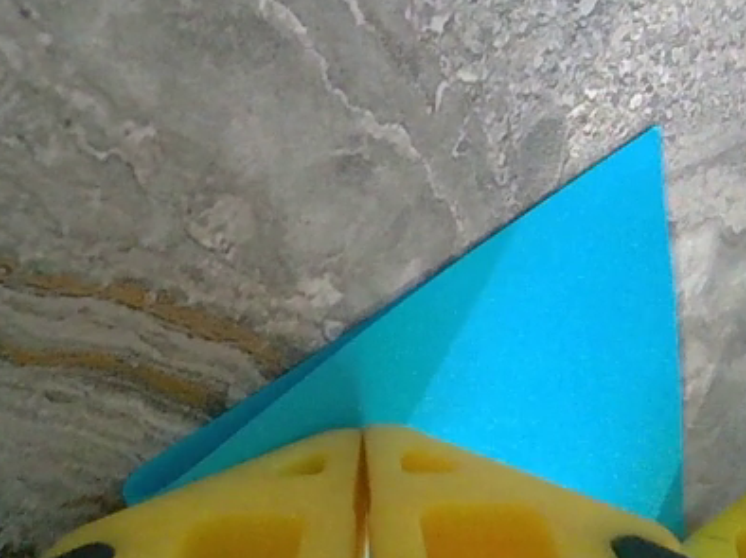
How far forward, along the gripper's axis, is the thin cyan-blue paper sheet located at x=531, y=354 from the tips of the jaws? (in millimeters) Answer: 22 mm
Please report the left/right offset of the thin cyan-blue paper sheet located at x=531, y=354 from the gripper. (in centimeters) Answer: 2.7 cm to the right
